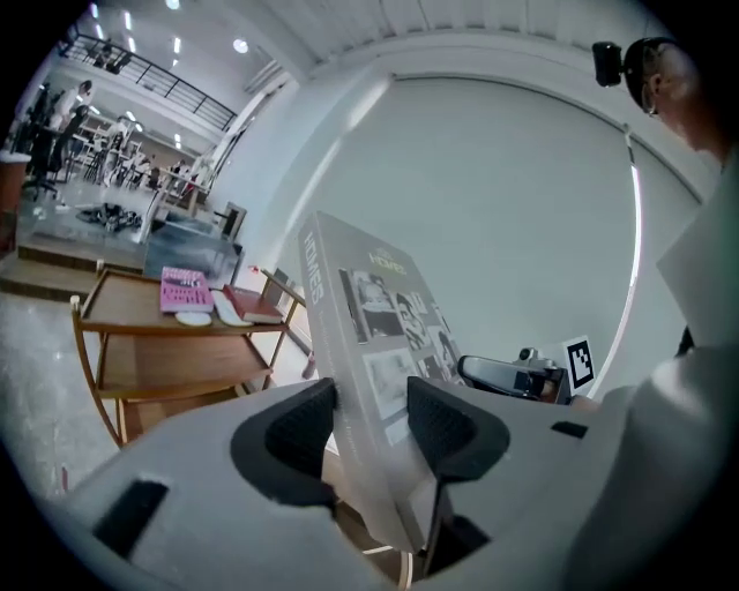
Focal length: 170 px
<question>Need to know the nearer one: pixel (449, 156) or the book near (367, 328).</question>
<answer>The book near (367, 328)</answer>
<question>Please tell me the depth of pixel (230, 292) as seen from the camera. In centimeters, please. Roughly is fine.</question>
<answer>55 cm</answer>
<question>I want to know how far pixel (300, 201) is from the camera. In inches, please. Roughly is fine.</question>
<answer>39 in</answer>
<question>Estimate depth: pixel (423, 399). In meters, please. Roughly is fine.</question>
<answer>0.08 m</answer>
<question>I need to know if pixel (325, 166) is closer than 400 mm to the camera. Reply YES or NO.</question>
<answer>NO</answer>
